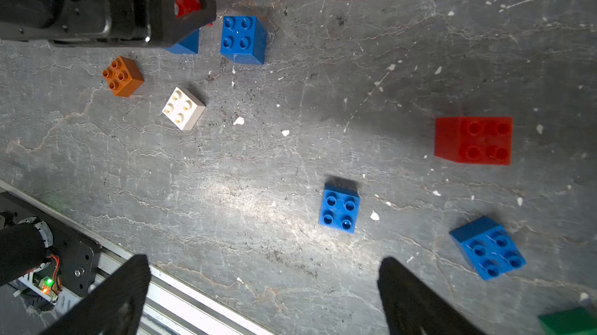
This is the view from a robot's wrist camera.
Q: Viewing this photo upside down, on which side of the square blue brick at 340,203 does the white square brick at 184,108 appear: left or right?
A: right
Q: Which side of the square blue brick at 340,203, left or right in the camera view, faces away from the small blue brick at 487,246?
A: left
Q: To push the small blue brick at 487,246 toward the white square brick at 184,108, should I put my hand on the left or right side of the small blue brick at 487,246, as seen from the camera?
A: right
